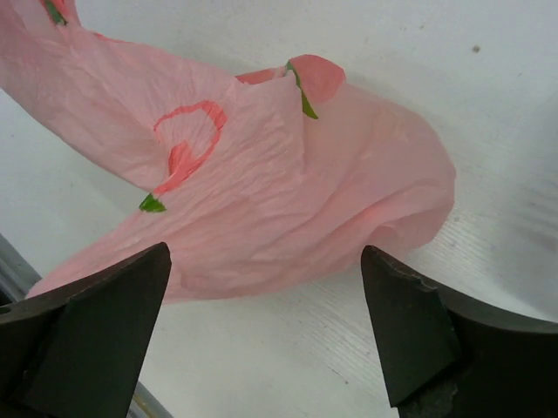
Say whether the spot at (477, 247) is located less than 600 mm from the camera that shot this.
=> Yes.
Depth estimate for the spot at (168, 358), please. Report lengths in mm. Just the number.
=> 387
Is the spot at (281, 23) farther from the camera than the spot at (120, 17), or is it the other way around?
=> spot at (120, 17)
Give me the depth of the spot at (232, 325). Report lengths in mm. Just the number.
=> 366
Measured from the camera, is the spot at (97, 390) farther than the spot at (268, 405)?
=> No.
